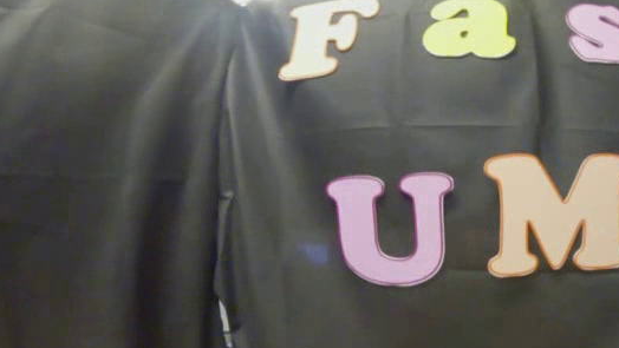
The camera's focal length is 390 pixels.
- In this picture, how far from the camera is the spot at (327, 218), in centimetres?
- Close to 96.8 cm.
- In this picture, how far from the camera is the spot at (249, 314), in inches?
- That's 39.0 in.
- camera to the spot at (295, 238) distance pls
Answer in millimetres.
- Estimated at 985 mm.
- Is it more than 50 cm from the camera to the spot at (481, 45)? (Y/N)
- Y.
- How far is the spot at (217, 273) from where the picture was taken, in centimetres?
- Around 101.8 cm.
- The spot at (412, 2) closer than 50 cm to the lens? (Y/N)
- N.
